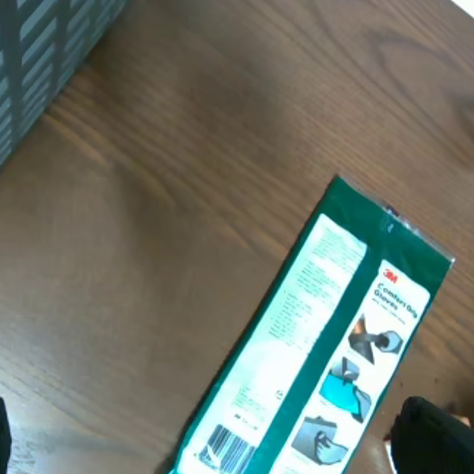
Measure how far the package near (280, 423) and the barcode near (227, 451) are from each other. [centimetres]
approximately 4.7 centimeters

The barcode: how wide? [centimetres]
approximately 3.4 centimeters

